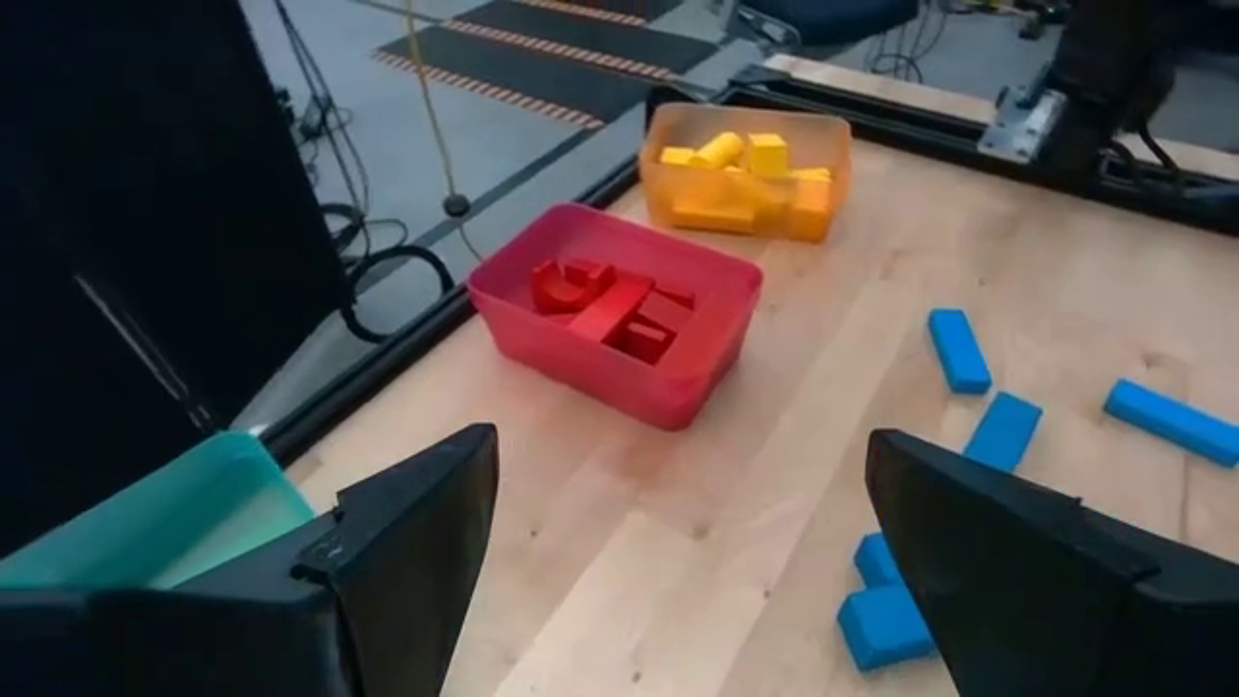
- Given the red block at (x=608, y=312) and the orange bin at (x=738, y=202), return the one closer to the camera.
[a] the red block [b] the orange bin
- a
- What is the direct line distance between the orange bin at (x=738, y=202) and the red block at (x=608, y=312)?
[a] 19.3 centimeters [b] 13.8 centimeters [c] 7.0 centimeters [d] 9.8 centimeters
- a
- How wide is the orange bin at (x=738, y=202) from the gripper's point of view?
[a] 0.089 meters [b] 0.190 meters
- b
